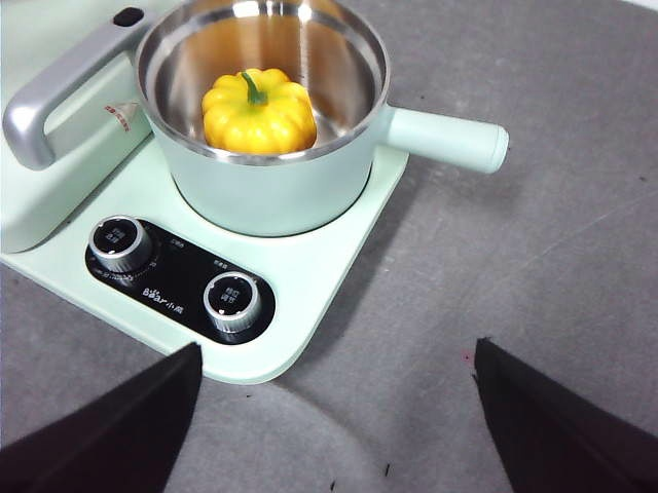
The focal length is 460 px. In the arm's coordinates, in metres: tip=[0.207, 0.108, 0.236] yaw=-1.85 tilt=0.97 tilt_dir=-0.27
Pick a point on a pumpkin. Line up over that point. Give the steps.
Pumpkin: at (258, 110)
Going straight down, the gripper lands at: (336, 477)
Error right in the picture ≈ -0.057 m
Error up in the picture ≈ 0.208 m
Picture right, in the arm's axes = (cos(yaw), sin(yaw)) = (cos(-1.85), sin(-1.85)) = (-0.276, -0.961)
Picture up, in the arm's axes = (-sin(yaw), cos(yaw)) = (0.961, -0.276)
Move = error right × picture right + error up × picture up = -0.057 × (-0.276, -0.961) + 0.208 × (0.961, -0.276) = (0.216, -0.003) m
Target = tip + move = (0.207, 0.108) + (0.216, -0.003) = (0.423, 0.105) m
Distance to move = √(0.216² + (-0.003)²) = 0.216 m
Lined up before moving (within 0.02 m)? 0.216 ≥ 0.02, so no
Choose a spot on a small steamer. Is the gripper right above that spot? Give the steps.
Small steamer: at (277, 184)
Going straight down, the gripper lands at: (336, 477)
Error right in the picture ≈ -0.037 m
Error up in the picture ≈ 0.138 m
Picture right, in the arm's axes = (cos(yaw), sin(yaw)) = (cos(-1.85), sin(-1.85)) = (-0.276, -0.961)
Picture up, in the arm's axes = (-sin(yaw), cos(yaw)) = (0.961, -0.276)
Move = error right × picture right + error up × picture up = -0.037 × (-0.276, -0.961) + 0.138 × (0.961, -0.276) = (0.143, -0.003) m
Target = tip + move = (0.207, 0.108) + (0.143, -0.003) = (0.350, 0.105) m
Distance to move = √(0.143² + (-0.003)²) = 0.143 m
Lined up (within 0.02 m)? 0.143 ≥ 0.02, so no
